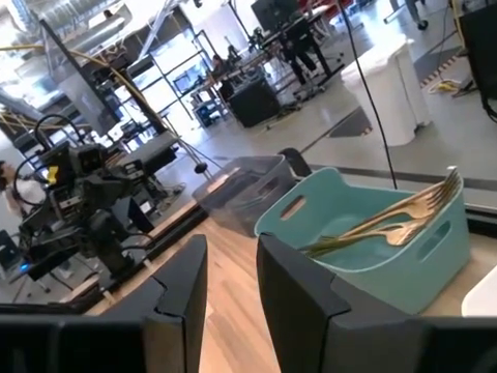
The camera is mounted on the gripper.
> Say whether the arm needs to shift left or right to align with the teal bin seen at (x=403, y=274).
right
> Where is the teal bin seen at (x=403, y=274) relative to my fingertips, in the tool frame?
6.3 in right; 4.4 in down; 5.6 in forward
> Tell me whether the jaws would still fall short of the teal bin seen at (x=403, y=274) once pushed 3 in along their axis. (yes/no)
yes
